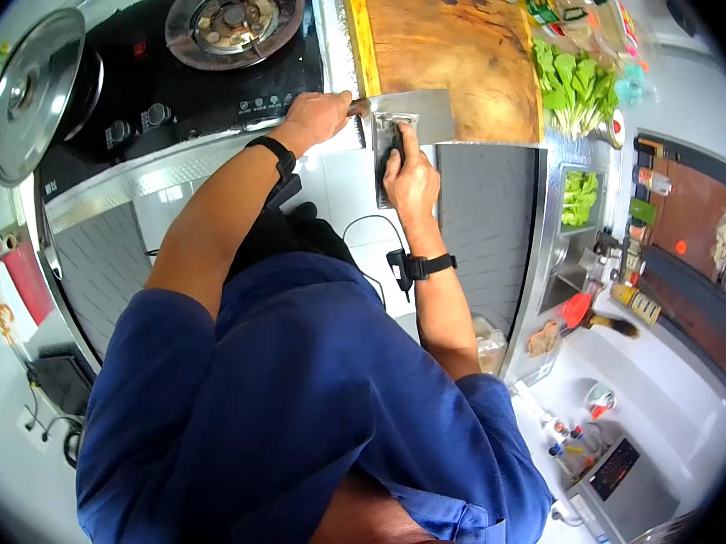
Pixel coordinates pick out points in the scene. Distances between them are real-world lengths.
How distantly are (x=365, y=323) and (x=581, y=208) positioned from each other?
1.00m

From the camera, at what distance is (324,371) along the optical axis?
226mm

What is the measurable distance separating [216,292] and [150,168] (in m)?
0.38

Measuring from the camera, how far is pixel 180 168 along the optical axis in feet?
1.35

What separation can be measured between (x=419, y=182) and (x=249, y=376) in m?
0.35

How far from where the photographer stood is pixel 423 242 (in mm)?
423

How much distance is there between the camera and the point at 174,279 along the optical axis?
182mm

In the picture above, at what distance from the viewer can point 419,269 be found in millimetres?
427

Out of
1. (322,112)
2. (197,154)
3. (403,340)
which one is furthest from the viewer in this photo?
(197,154)

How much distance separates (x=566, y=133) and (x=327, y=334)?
0.92 meters

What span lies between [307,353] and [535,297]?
3.069 feet

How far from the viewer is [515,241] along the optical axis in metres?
0.94

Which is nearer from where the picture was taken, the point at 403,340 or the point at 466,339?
the point at 403,340

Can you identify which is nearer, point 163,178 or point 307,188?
point 163,178

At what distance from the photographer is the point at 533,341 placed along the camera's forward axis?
1.00 meters

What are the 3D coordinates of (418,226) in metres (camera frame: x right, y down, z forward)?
(0.087, -0.070, 0.425)

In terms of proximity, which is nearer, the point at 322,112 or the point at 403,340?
the point at 403,340

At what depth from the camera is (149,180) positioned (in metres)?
0.40

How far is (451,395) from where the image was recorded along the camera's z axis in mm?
255

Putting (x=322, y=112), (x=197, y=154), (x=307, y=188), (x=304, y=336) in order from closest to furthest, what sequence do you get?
(x=304, y=336)
(x=322, y=112)
(x=197, y=154)
(x=307, y=188)

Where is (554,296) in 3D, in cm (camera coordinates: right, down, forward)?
(135.2, 17.5, 162.7)

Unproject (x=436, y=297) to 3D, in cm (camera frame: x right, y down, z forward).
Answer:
(11.0, 3.8, 41.1)

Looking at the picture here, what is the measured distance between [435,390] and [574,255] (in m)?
1.17
